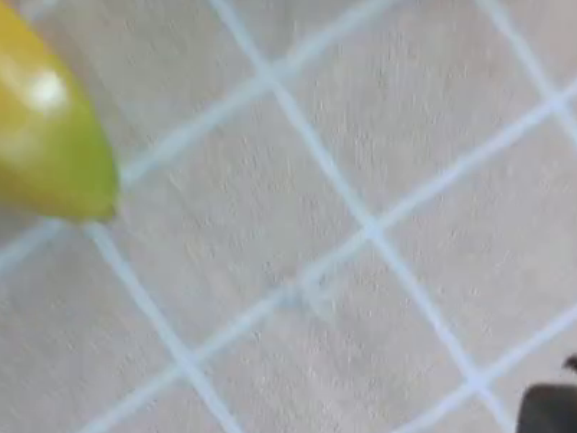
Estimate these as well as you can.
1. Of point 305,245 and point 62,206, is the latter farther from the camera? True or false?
False.
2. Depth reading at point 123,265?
Approx. 25.0cm.
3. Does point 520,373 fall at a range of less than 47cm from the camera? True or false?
True.
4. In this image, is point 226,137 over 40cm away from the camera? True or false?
False.
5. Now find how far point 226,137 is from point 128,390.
Approx. 5.3cm.
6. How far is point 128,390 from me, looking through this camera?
Approx. 25.1cm.
